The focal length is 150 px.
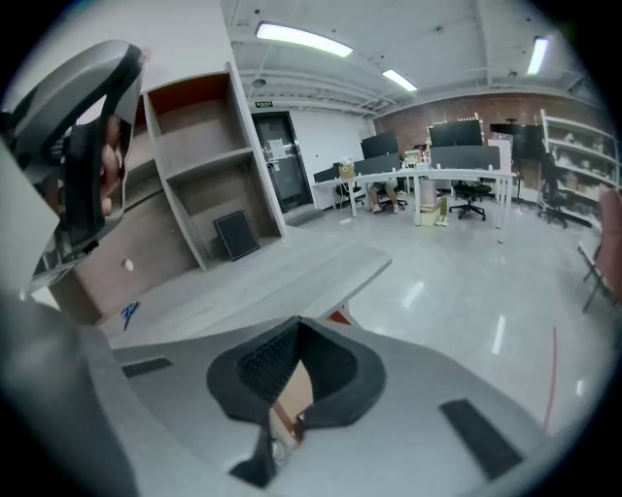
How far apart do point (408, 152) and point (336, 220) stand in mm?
1689

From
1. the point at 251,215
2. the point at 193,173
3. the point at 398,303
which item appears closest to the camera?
the point at 193,173

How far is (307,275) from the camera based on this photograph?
24.1cm

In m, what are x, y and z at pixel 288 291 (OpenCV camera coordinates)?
(-0.027, 0.066, 0.215)

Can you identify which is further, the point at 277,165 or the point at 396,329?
the point at 277,165

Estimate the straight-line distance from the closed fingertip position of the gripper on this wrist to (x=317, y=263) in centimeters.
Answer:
16.4

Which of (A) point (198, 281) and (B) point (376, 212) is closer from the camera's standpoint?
(A) point (198, 281)

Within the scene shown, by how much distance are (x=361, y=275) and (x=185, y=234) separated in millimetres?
412

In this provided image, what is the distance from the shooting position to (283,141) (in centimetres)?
287.6

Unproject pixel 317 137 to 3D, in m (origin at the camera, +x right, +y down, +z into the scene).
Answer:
(0.273, -2.749, 3.132)

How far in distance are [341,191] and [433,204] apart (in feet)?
6.815

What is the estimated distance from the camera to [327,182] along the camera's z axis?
2.832m

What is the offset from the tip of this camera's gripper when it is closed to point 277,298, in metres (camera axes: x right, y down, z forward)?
(-0.035, 0.021, 0.101)

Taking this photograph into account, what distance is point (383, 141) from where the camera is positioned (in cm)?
171.9

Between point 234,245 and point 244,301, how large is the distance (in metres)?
0.200

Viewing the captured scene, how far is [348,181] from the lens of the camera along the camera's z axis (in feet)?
7.913

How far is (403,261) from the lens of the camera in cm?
121.6

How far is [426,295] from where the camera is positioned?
81.9cm

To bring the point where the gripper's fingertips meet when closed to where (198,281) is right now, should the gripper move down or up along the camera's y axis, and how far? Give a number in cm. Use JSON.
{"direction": "down", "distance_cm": 3.3}

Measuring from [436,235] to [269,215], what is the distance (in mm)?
1959

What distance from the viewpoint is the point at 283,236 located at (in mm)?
459

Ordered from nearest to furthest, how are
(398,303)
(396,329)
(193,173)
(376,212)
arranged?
1. (193,173)
2. (396,329)
3. (398,303)
4. (376,212)

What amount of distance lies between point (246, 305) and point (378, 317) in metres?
0.879

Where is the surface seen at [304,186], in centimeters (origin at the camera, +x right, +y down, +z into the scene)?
(-4.0, -148.2, 339.9)

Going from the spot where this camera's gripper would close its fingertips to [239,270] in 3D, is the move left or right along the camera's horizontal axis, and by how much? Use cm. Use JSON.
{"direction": "left", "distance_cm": 14.7}

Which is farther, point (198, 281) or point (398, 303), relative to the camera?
point (398, 303)

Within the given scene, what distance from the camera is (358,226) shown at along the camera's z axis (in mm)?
2309
